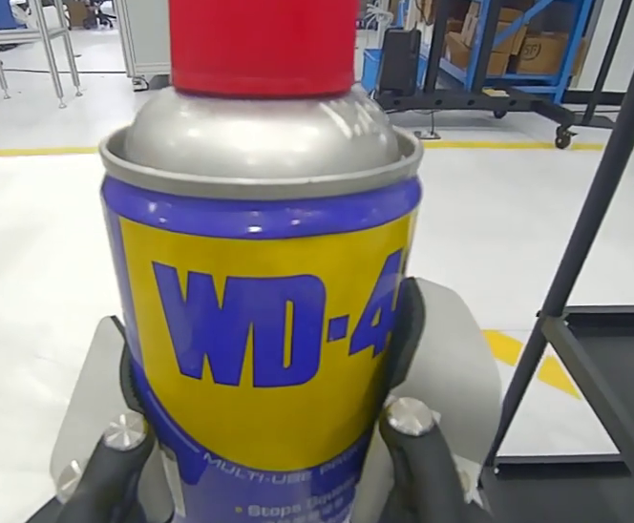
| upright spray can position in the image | column 264, row 291 |
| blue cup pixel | No blue cup in view |
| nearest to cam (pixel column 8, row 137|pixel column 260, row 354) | Pixel column 260, row 354 |
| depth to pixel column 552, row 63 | 2910 millimeters |
